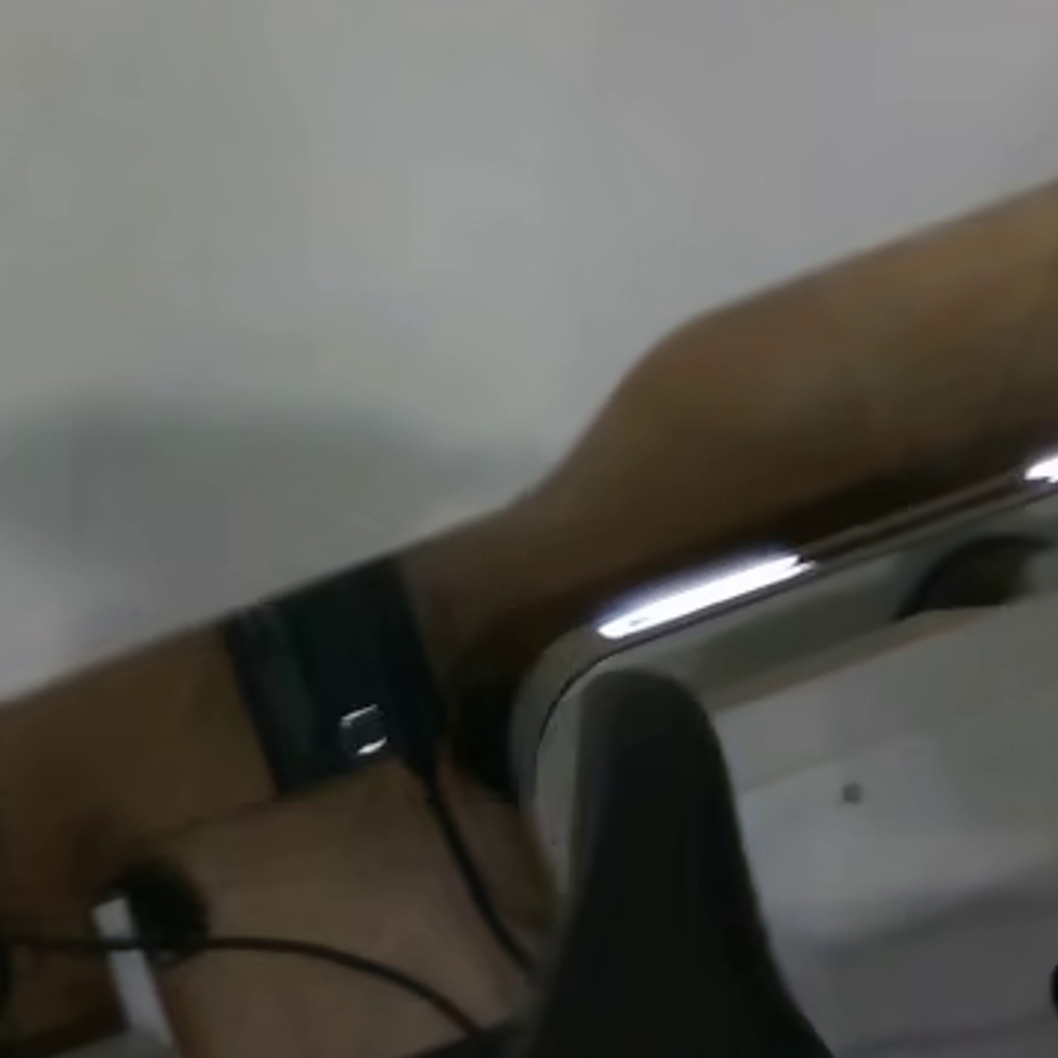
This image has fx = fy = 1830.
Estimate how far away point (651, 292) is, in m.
0.42
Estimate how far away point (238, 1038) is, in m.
1.44
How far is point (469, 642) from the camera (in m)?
1.47
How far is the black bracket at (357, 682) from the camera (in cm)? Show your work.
Real size ≈ 13.8 cm
Edge pixels: (254, 716), (425, 661)
Size in the image = √((425 - 254)² + (716 - 661)²) = 180 px
Distance = focal length × real size / size in the image = 1830 × 13.8 / 180 = 140.3 cm
